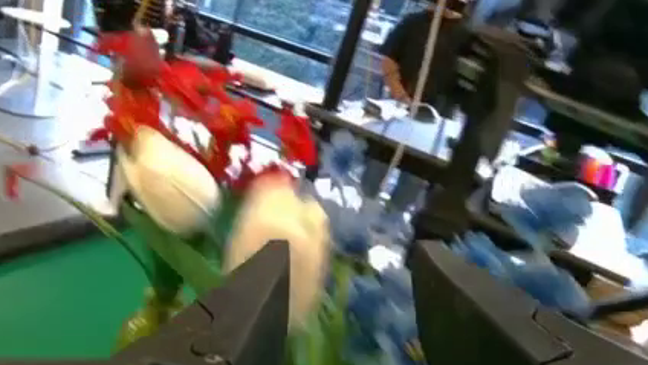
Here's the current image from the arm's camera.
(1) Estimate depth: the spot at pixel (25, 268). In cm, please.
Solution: 58.8 cm
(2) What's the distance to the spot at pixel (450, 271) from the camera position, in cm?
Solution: 8.9 cm
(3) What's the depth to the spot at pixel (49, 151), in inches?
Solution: 119.3 in
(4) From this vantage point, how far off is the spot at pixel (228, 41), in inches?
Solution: 120.8 in
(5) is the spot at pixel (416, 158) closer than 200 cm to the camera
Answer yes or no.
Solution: yes
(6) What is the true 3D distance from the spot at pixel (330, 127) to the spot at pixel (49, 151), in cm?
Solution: 248.6 cm
